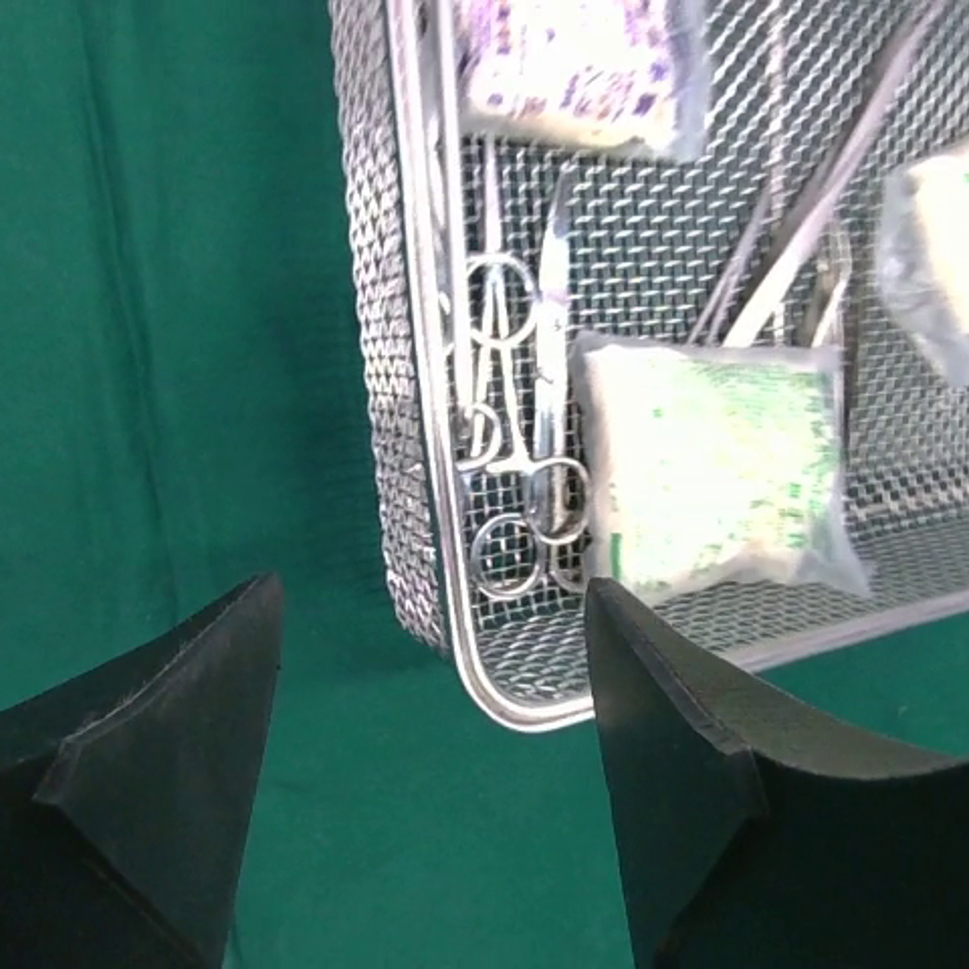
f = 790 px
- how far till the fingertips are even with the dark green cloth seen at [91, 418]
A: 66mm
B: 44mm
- A: 66mm
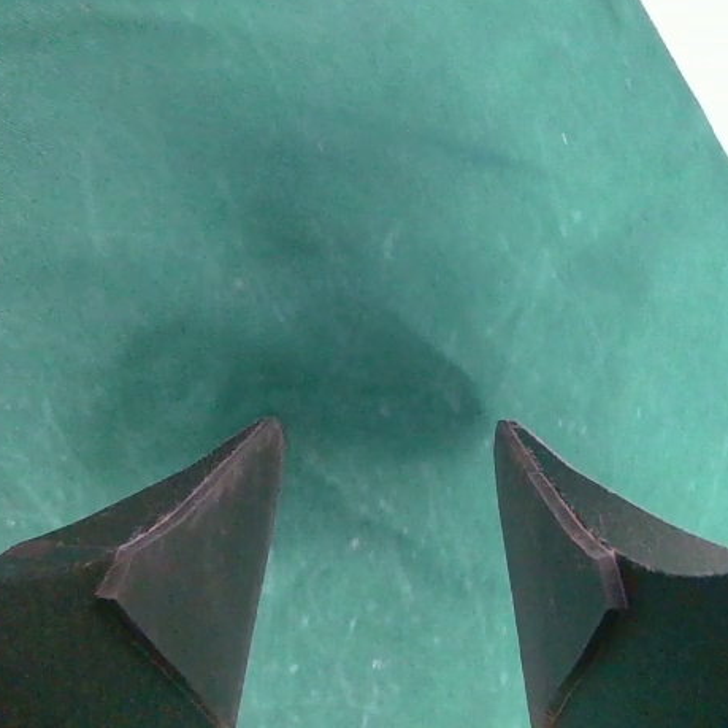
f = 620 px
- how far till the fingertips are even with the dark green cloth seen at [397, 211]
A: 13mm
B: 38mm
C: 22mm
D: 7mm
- B: 38mm
